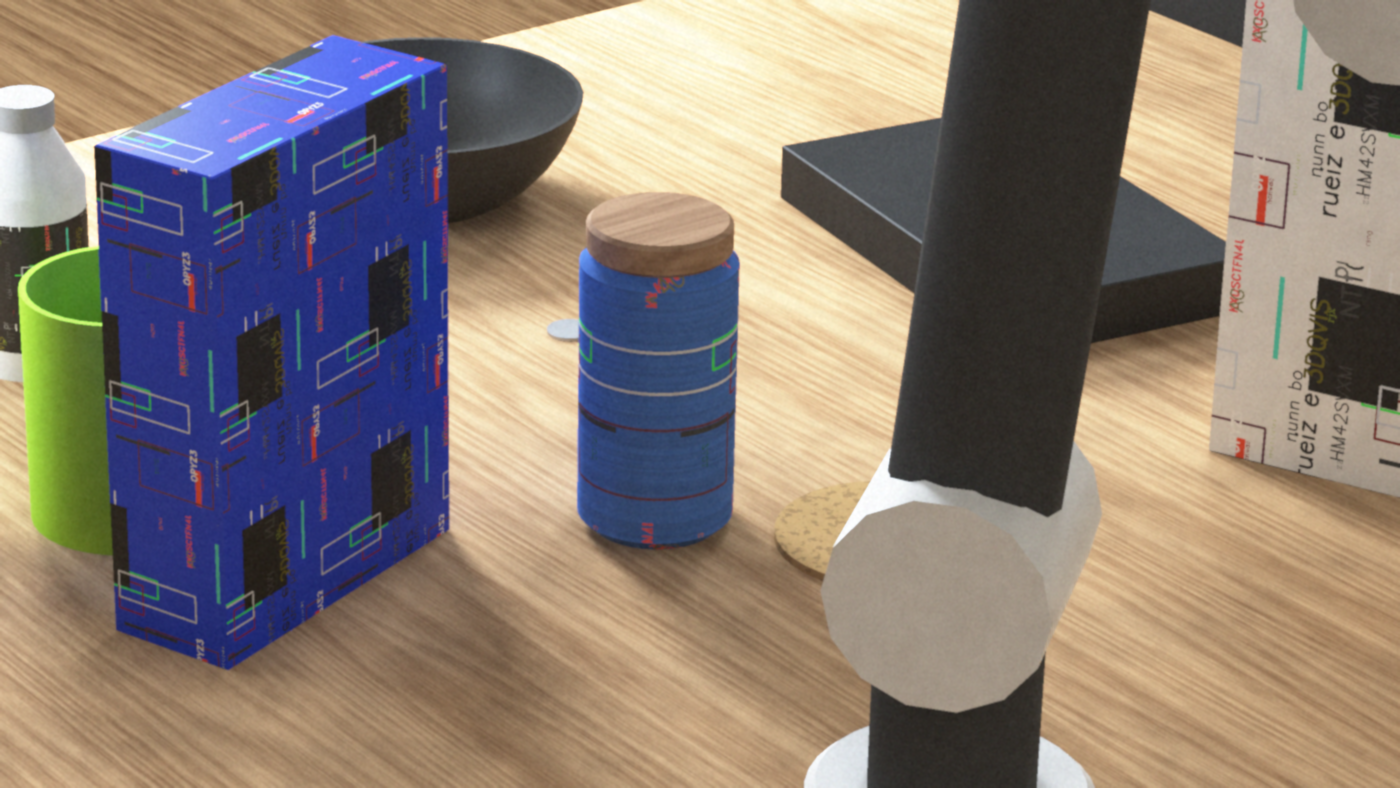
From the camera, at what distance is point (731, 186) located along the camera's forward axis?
2.17 metres

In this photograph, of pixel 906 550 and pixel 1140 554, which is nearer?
pixel 906 550

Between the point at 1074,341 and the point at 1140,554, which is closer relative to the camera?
the point at 1074,341

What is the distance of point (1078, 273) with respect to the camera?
1.42m

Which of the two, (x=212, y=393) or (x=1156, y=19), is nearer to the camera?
(x=212, y=393)

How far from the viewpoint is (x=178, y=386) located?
163.9 centimetres

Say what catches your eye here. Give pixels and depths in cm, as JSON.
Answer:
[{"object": "jar", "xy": [657, 370], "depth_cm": 174.6}, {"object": "box", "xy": [275, 344], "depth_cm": 165.2}]

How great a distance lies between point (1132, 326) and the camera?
2.01m

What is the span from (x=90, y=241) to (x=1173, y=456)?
0.58 m

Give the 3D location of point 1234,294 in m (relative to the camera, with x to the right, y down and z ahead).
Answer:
(0.246, -0.046, 1.854)

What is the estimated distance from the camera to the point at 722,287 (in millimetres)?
1744

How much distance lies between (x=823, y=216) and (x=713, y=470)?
1.212 ft

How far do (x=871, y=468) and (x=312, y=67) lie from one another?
34.2cm

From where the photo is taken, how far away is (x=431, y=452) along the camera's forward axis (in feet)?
5.82

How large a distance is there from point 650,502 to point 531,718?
0.15 meters

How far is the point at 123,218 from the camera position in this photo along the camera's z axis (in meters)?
1.62

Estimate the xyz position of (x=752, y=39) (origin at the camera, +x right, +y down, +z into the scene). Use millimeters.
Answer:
(31, -210, 2382)

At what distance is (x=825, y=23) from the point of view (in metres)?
2.41
